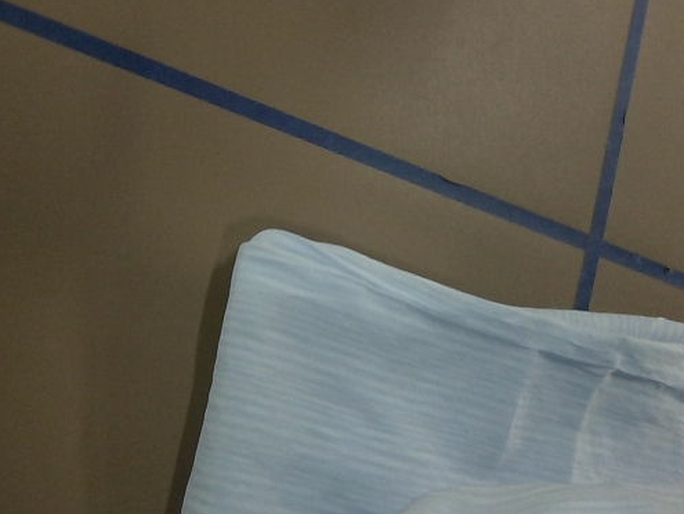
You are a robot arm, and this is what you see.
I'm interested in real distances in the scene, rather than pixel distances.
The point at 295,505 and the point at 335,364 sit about 6.9cm from each other.
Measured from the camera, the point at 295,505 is 29.7cm away.
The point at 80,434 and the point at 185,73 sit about 17.5cm from each other.
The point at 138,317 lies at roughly 29.0cm from the camera.
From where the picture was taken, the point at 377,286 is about 32.3cm away.
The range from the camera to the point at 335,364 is 31.4cm.
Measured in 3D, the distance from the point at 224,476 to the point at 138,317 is 8.2cm.
